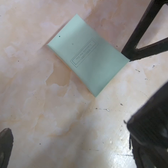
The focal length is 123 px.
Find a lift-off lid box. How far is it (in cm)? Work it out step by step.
Position in the image: (89, 56)
Opposite edges: (60, 30), (112, 78)
Apparent span = sqrt((112 - 60)^2 + (78 - 30)^2) = 71 px
Real span: about 7.6 cm
Depth = focal length * real span / apparent span = 123 * 7.6 / 71 = 13.2 cm
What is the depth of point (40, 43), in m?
0.182
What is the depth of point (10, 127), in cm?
14.5
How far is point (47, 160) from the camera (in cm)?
13.4
